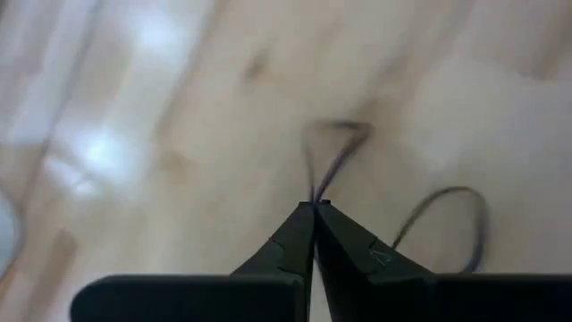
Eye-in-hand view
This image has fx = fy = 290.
Of the spot at pixel (x=101, y=195) and the spot at pixel (x=250, y=106), nearest the camera position is the spot at pixel (x=250, y=106).
From the viewpoint of this photo, the spot at pixel (x=394, y=121) is 134 mm away.
The spot at pixel (x=218, y=88) is at a depth of 168 mm.
From the viewpoint of this photo, the spot at pixel (x=183, y=56) is 178 mm away.
Seen from the camera, the spot at pixel (x=141, y=51) lies at a depth of 190 mm.
The spot at pixel (x=87, y=85) appears at a camera distance of 206 mm.
The spot at pixel (x=101, y=195) lies at a distance from the spot at pixel (x=87, y=85) of about 80 mm.
The real-world distance between the spot at pixel (x=183, y=56) and the spot at pixel (x=218, y=88) is approximately 34 mm.
